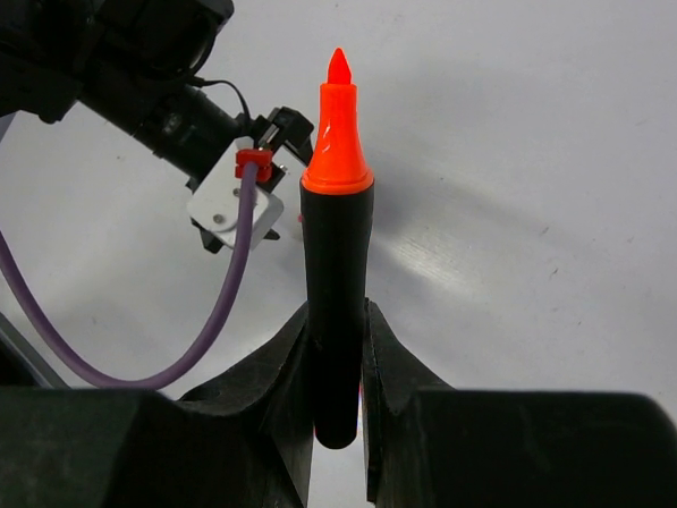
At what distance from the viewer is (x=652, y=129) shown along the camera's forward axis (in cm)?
34.6

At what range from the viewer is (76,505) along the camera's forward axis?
3.0cm

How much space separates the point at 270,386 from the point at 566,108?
1.296 feet

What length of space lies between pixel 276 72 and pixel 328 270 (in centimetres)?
48.3

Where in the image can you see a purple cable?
(228, 293)

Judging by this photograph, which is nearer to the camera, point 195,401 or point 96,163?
point 195,401

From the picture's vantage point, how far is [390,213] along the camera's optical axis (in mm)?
426

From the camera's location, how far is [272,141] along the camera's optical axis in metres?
0.317

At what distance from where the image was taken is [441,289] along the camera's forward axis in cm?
38.9

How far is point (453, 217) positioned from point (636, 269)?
0.150 metres

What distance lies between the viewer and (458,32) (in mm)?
439

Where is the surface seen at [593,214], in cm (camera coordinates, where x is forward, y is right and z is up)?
(35.1, 20.6, 3.2)

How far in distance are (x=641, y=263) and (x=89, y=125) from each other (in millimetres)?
703

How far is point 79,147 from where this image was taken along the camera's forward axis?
65.2 centimetres

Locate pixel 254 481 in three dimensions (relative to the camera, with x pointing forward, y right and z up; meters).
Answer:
(0.063, -0.012, -0.032)

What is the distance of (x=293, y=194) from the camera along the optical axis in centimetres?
47.7

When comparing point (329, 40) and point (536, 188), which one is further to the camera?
point (329, 40)

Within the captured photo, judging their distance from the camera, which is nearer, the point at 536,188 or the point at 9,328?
the point at 536,188
